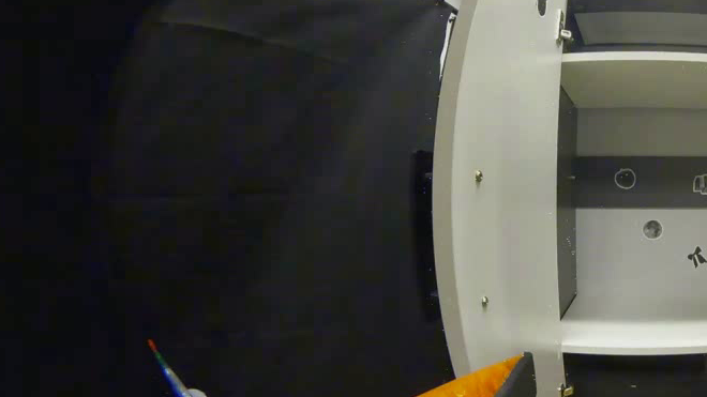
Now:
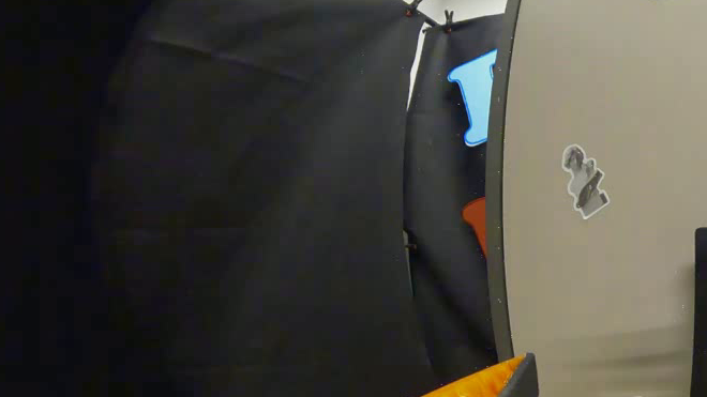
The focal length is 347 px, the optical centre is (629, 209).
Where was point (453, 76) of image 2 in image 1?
hidden
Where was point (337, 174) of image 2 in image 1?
[376, 148]
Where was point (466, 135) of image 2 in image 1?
hidden
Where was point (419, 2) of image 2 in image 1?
out of view
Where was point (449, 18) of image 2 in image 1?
hidden
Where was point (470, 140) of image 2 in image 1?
hidden
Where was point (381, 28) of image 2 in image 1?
[413, 17]
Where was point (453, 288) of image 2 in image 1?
hidden
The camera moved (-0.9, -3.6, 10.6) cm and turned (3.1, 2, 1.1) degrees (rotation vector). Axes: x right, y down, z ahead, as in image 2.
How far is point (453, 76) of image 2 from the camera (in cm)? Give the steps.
Match in image 1: hidden, so can't triangulate
Depth ≈ 87.2 cm
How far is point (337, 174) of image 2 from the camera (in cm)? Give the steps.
Match in image 1: (376, 148)
Lens distortion: too large to triangulate
Depth ≈ 57.3 cm
